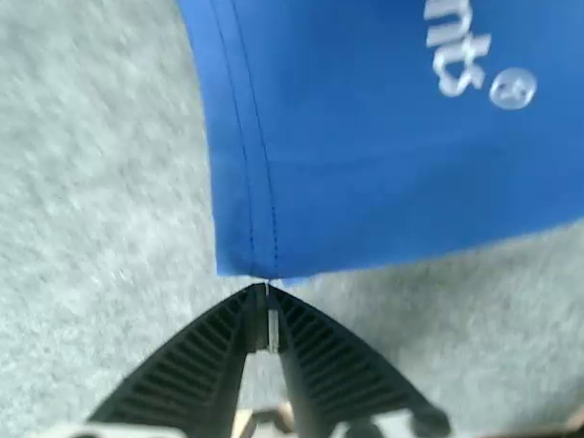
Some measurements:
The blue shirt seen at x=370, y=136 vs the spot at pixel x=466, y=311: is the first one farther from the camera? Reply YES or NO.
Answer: NO
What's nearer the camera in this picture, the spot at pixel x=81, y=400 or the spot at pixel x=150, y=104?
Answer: the spot at pixel x=150, y=104
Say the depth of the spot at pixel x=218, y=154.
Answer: 16.7 centimetres
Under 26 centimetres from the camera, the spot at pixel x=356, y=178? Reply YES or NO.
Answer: YES
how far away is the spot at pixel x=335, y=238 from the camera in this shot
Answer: 17.6 centimetres
